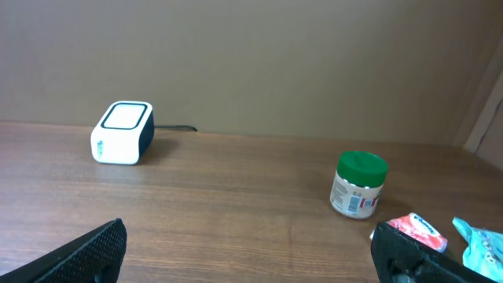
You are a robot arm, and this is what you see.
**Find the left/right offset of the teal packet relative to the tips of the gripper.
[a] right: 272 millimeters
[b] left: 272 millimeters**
a

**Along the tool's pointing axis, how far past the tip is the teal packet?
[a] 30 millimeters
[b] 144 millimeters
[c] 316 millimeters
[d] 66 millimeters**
b

